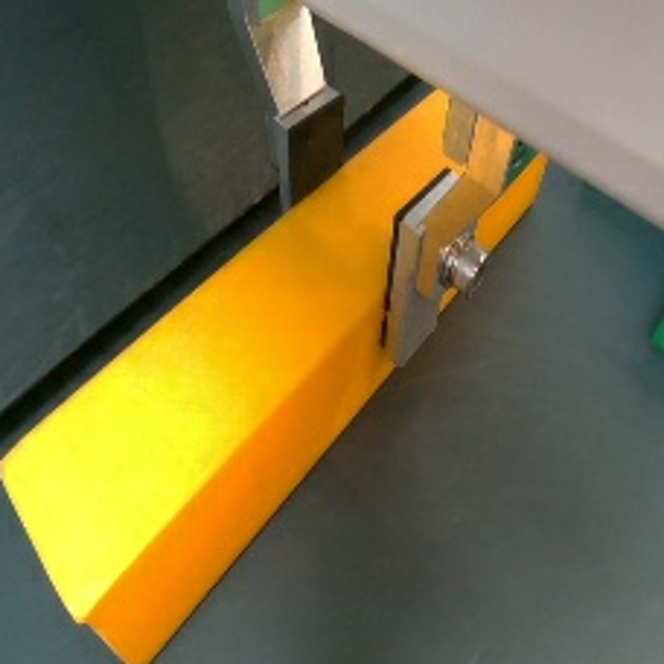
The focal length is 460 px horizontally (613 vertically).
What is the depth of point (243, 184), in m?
0.190
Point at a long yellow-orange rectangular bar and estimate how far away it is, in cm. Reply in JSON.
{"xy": [144, 487], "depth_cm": 9.5}
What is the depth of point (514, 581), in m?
0.124
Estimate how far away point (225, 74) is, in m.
0.186
